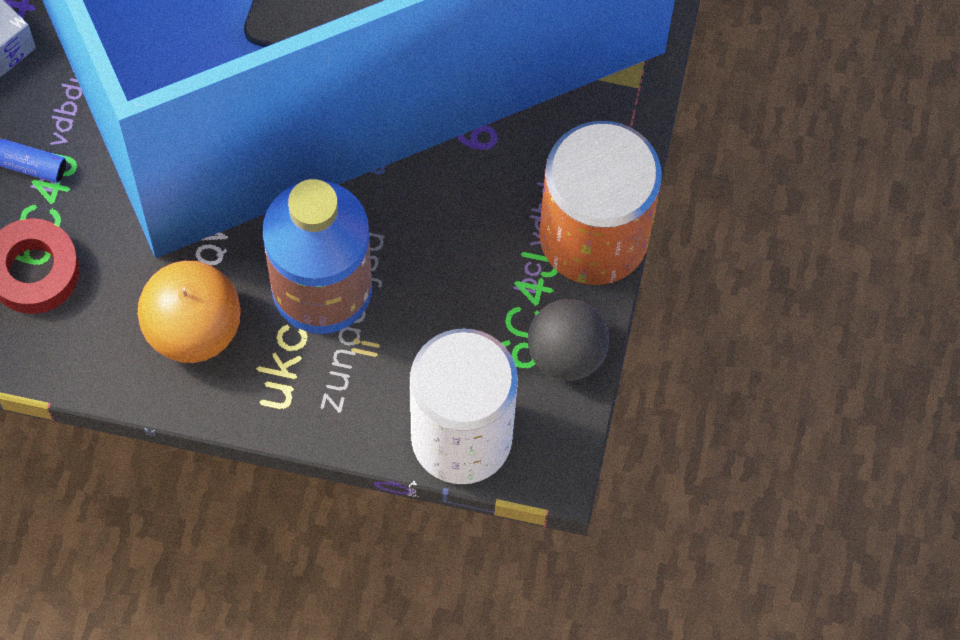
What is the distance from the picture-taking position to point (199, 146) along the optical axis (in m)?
1.620

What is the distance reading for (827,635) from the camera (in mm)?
2325

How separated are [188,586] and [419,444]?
2.379 ft

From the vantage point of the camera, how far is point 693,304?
7.985 ft

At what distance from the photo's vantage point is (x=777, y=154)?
2489mm

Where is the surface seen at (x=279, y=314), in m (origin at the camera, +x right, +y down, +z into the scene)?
(-0.134, -0.004, 1.734)

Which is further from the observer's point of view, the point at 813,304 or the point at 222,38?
the point at 813,304

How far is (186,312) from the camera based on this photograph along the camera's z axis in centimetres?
167.0

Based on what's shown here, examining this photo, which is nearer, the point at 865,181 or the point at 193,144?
the point at 193,144

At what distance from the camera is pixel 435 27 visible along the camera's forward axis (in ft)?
5.292

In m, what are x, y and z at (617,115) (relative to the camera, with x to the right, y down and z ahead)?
(0.095, -0.141, 1.790)

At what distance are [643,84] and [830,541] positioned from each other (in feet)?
2.284

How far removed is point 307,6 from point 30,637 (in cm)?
76.7

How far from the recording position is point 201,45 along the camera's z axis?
1799 mm

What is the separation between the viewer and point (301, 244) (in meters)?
1.622

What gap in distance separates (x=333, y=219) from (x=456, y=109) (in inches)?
6.64
